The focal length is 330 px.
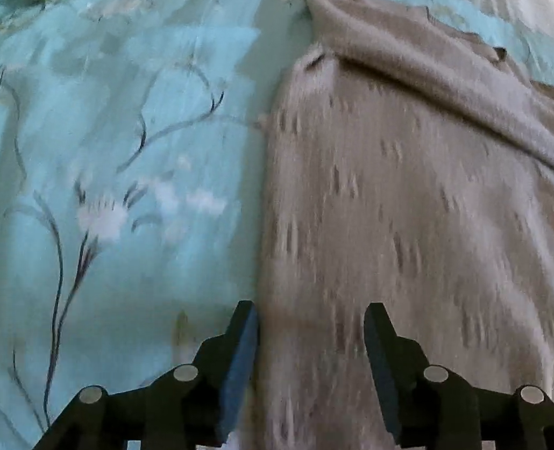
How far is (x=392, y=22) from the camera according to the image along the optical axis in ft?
0.90

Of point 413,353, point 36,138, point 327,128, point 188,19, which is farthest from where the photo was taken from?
point 188,19

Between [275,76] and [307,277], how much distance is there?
0.16 metres

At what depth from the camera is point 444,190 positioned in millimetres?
186

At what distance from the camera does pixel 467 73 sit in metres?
0.27

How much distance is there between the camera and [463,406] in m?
0.06

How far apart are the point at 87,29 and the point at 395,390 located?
0.35 meters

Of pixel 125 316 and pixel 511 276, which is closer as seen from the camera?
pixel 125 316

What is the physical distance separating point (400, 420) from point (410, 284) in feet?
0.30

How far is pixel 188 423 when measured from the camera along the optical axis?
0.216 ft

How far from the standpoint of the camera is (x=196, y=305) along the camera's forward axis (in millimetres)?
131

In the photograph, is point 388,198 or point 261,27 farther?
point 261,27

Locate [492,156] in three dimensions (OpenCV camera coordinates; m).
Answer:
(0.173, -0.057, 0.224)

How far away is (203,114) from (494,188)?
0.20 m

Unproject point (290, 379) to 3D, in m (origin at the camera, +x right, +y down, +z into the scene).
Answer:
(0.004, 0.061, 0.122)

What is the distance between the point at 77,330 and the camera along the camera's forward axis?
113mm

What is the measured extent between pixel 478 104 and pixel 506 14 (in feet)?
1.78

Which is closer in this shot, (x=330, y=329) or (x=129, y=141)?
(x=330, y=329)

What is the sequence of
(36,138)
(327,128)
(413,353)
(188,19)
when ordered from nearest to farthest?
1. (413,353)
2. (36,138)
3. (327,128)
4. (188,19)

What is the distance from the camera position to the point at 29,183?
133 millimetres

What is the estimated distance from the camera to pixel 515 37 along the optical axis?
0.46 m

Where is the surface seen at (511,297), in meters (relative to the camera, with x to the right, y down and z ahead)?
(0.132, 0.042, 0.151)

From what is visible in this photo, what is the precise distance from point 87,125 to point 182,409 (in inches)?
6.53
